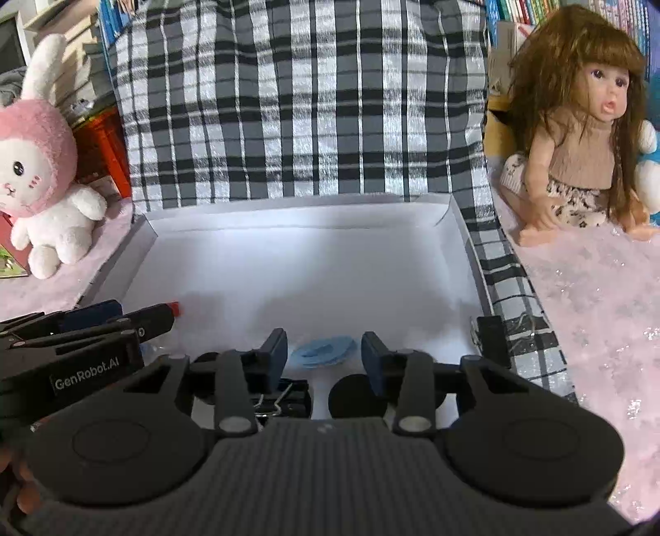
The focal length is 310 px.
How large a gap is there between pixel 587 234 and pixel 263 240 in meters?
0.326

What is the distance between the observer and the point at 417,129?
0.260m

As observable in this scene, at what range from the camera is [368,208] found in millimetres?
254

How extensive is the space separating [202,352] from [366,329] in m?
0.116

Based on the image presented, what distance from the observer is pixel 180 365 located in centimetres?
7.9

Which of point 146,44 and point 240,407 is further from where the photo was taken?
point 146,44

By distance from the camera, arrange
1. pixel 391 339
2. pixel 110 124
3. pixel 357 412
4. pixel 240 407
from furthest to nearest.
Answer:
pixel 110 124
pixel 391 339
pixel 357 412
pixel 240 407

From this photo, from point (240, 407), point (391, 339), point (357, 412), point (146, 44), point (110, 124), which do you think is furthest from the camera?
point (110, 124)

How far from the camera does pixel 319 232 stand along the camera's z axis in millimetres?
266

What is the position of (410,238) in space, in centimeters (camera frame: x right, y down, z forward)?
(6.9, -2.0, 24.9)

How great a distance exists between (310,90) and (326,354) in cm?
23.4

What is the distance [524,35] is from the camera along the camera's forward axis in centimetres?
21.1

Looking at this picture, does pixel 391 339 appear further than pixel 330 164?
No

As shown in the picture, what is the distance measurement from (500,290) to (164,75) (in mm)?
374

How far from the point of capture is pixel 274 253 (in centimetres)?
25.6

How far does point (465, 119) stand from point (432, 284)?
0.544ft

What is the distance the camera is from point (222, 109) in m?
0.262

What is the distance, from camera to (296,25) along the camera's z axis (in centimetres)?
22.7

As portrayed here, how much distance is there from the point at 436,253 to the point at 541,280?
0.312 ft

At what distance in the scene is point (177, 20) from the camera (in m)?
0.214

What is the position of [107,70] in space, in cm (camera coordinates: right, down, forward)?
(-28.0, -24.7, 25.9)

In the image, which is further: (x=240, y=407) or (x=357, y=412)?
(x=357, y=412)

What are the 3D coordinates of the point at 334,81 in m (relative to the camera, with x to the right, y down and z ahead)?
(0.008, -0.170, 0.252)
